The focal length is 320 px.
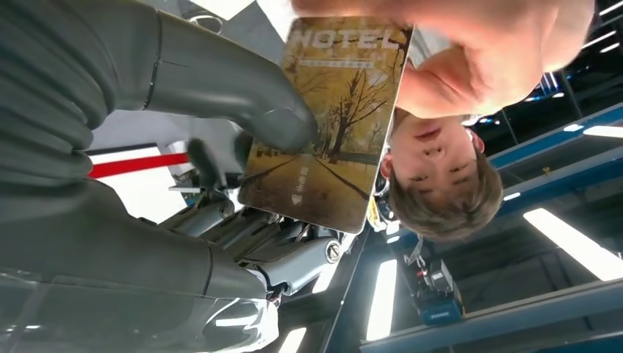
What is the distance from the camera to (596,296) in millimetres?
1840

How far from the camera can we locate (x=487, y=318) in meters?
2.067

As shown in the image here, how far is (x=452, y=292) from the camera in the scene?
2.001 metres

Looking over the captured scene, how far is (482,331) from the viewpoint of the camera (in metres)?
2.076

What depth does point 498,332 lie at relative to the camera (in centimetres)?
204.4

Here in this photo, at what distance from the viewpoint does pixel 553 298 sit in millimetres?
1929

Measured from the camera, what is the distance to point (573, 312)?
188.8 centimetres

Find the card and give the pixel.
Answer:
(330, 125)
